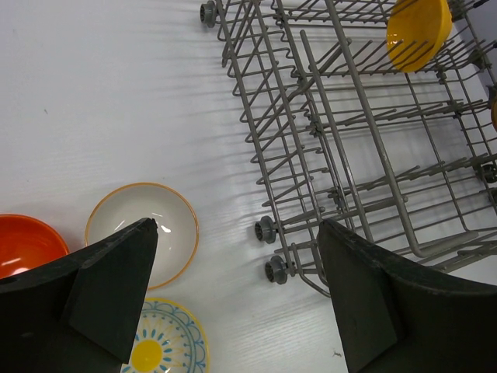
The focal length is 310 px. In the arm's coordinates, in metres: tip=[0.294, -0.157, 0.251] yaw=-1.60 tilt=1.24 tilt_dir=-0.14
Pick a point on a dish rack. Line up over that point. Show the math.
Dish rack: pixel (366, 145)
Spot straight below the gripper: (190, 262)
Error right in the picture: about 0.277 m
Error up in the picture: about 0.195 m
Picture right, in the arm's axes = (cos(yaw), sin(yaw)) = (cos(-1.60), sin(-1.60)) = (-0.029, -1.000)
Picture up, in the arm's axes = (-sin(yaw), cos(yaw)) = (1.000, -0.029)
Move = error right * picture right + error up * picture up = 0.277 * (-0.029, -1.000) + 0.195 * (1.000, -0.029) = (0.187, -0.283) m
Goal = tip + move = (0.294, -0.157) + (0.187, -0.283) = (0.481, -0.440) m
Length of the move = sqrt(0.187^2 + (-0.283)^2) = 0.339 m
Lined up before the move (within 0.02 m)? 0.339 >= 0.02, so no
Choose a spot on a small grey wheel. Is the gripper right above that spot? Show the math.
Small grey wheel: pixel (275, 268)
Spot straight below the gripper: (190, 262)
Error right in the picture: about 0.105 m
Error up in the picture: about -0.003 m
Picture right, in the arm's axes = (cos(yaw), sin(yaw)) = (cos(-1.60), sin(-1.60)) = (-0.029, -1.000)
Picture up, in the arm's axes = (-sin(yaw), cos(yaw)) = (1.000, -0.029)
Move = error right * picture right + error up * picture up = 0.105 * (-0.029, -1.000) + (-0.003) * (1.000, -0.029) = (-0.006, -0.105) m
Goal = tip + move = (0.294, -0.157) + (-0.006, -0.105) = (0.288, -0.262) m
Length of the move = sqrt((-0.006)^2 + (-0.105)^2) = 0.105 m
Lined up (within 0.02 m)? 0.105 >= 0.02, so no
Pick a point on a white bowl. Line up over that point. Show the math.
White bowl: pixel (132, 202)
Spot straight below the gripper: (190, 262)
Error right in the picture: about -0.067 m
Error up in the picture: about 0.067 m
Picture right, in the arm's axes = (cos(yaw), sin(yaw)) = (cos(-1.60), sin(-1.60)) = (-0.029, -1.000)
Picture up, in the arm's axes = (-sin(yaw), cos(yaw)) = (1.000, -0.029)
Move = error right * picture right + error up * picture up = -0.067 * (-0.029, -1.000) + 0.067 * (1.000, -0.029) = (0.069, 0.065) m
Goal = tip + move = (0.294, -0.157) + (0.069, 0.065) = (0.363, -0.092) m
Length of the move = sqrt(0.069^2 + 0.065^2) = 0.095 m
Lined up before the move (within 0.02 m)? 0.095 >= 0.02, so no
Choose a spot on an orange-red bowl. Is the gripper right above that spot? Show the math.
Orange-red bowl: pixel (32, 244)
Spot straight below the gripper: (190, 262)
Error right in the picture: about -0.154 m
Error up in the picture: about 0.014 m
Picture right, in the arm's axes = (cos(yaw), sin(yaw)) = (cos(-1.60), sin(-1.60)) = (-0.029, -1.000)
Picture up, in the arm's axes = (-sin(yaw), cos(yaw)) = (1.000, -0.029)
Move = error right * picture right + error up * picture up = -0.154 * (-0.029, -1.000) + 0.014 * (1.000, -0.029) = (0.018, 0.154) m
Goal = tip + move = (0.294, -0.157) + (0.018, 0.154) = (0.312, -0.003) m
Length of the move = sqrt(0.018^2 + 0.154^2) = 0.155 m
Lined up (within 0.02 m)? 0.155 >= 0.02, so no
